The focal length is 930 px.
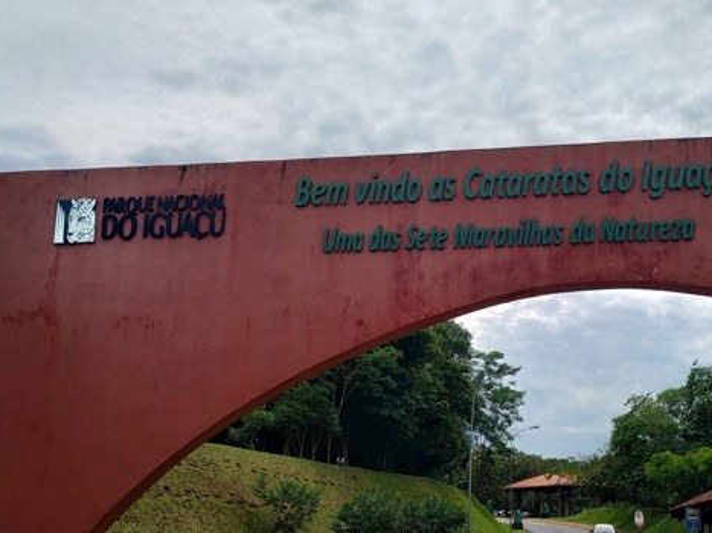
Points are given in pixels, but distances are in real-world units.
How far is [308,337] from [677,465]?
30.8 m

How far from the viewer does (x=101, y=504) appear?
11.5 m

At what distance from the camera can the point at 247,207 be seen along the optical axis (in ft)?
39.3

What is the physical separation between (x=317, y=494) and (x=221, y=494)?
3046 millimetres

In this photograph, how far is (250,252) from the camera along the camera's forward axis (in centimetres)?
1181

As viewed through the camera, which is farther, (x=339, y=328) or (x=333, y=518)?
(x=333, y=518)

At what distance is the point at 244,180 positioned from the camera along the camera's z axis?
39.7 ft

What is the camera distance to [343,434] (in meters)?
39.0

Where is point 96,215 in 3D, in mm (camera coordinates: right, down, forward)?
(-3467, -684, 12530)

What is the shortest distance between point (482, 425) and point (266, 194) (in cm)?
4807

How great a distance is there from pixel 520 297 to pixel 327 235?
251cm

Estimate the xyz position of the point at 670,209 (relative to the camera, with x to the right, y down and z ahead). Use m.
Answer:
(3.60, -0.65, 10.55)

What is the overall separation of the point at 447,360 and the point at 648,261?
117 ft

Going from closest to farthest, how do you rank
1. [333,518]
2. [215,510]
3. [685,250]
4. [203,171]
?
1. [685,250]
2. [203,171]
3. [215,510]
4. [333,518]

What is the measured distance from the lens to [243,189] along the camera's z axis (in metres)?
12.1

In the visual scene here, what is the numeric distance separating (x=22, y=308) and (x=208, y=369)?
2844 millimetres

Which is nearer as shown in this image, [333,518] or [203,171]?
[203,171]

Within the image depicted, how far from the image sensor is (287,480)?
2869 cm

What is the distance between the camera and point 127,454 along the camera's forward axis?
11.5 meters

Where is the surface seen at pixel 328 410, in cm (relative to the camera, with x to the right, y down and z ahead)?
(-99, 519, 3350)

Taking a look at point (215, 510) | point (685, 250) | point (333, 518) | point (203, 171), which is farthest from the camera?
point (333, 518)

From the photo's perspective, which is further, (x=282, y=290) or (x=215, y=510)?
(x=215, y=510)

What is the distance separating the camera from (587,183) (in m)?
10.9
